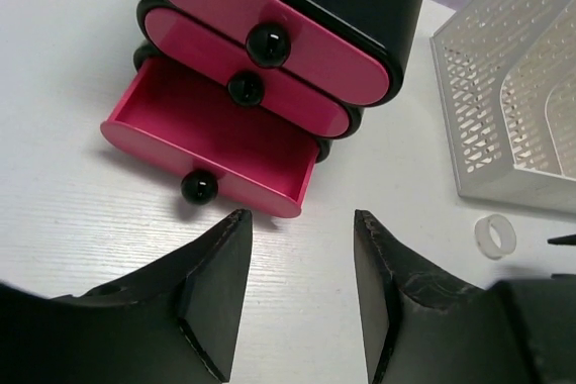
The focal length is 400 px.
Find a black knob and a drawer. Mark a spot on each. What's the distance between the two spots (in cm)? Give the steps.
Black knob: pixel (268, 38), depth: about 25.7 cm
Drawer: pixel (176, 33), depth: about 30.2 cm
Gap in the image plane: about 7.8 cm
Depth gap = 30.2 - 25.7 = 4.5 cm
Distance = sqrt(gap in the image plane^2 + depth gap^2) = sqrt(7.8^2 + 4.5^2) = 9.0 cm
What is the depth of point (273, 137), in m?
0.397
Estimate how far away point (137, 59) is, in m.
0.346
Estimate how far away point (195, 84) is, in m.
0.387
